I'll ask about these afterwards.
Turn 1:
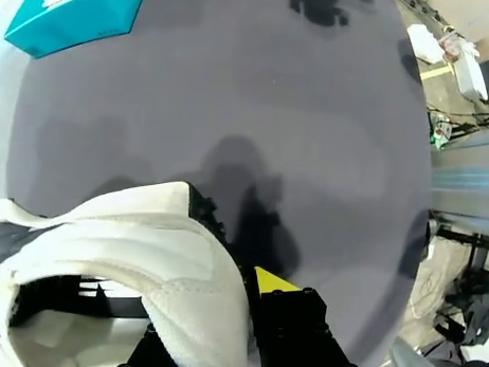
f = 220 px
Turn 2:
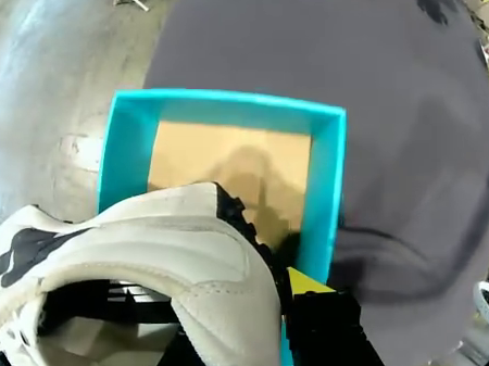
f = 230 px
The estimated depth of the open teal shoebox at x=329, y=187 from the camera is 262 millimetres.
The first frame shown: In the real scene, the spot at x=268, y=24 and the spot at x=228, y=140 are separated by 242 millimetres, point to point.
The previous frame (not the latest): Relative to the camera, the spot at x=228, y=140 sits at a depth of 337 millimetres.
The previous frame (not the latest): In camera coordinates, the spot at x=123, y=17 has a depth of 283 millimetres.
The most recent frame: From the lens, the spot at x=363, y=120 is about 382 millimetres away.
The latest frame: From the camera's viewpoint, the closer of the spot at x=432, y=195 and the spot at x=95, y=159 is the spot at x=432, y=195.
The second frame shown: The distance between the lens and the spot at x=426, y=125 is 375 millimetres.
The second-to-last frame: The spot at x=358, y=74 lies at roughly 350 millimetres from the camera.
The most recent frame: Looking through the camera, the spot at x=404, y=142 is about 378 millimetres away.
